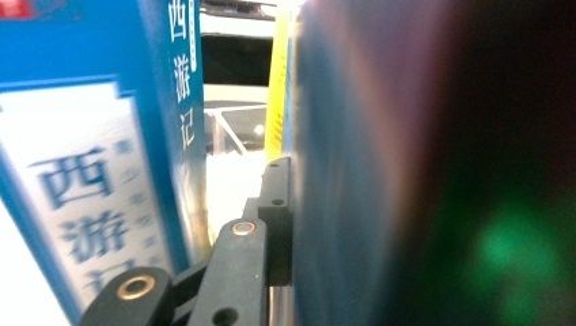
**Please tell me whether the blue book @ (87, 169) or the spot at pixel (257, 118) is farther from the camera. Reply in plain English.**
The more distant is the spot at pixel (257, 118).

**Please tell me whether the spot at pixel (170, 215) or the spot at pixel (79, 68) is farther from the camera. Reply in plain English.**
The more distant is the spot at pixel (170, 215).

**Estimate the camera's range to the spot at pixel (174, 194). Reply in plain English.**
It's 6.7 centimeters away.

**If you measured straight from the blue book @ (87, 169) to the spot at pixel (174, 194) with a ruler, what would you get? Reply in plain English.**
They're about 1.8 centimeters apart.

